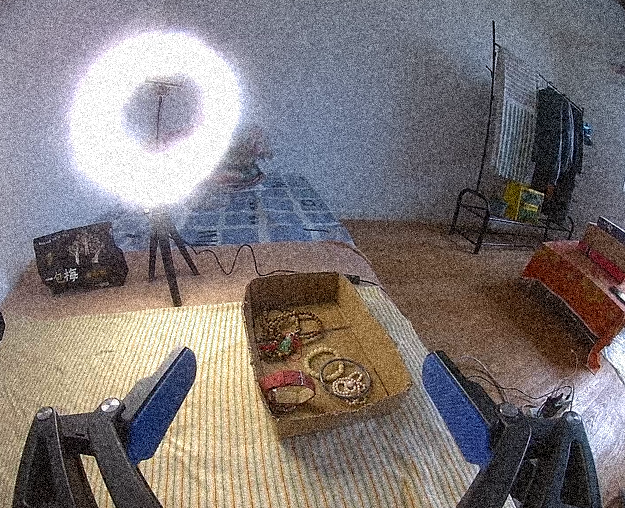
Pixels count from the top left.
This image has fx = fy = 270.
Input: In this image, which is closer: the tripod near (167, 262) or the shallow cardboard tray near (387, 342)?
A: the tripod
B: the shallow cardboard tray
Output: B: the shallow cardboard tray
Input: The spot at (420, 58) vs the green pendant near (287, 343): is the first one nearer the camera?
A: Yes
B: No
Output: B: No
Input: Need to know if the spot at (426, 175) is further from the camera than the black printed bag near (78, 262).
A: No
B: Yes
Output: B: Yes
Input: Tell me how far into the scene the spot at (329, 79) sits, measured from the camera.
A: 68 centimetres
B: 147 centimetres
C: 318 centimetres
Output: B: 147 centimetres
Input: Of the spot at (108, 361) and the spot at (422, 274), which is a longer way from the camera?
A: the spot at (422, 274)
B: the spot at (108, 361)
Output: A: the spot at (422, 274)
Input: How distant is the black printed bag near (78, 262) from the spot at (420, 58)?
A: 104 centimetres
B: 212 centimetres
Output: B: 212 centimetres
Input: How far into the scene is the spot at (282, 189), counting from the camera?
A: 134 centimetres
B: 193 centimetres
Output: A: 134 centimetres
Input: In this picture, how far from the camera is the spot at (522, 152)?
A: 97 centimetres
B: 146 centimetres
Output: B: 146 centimetres
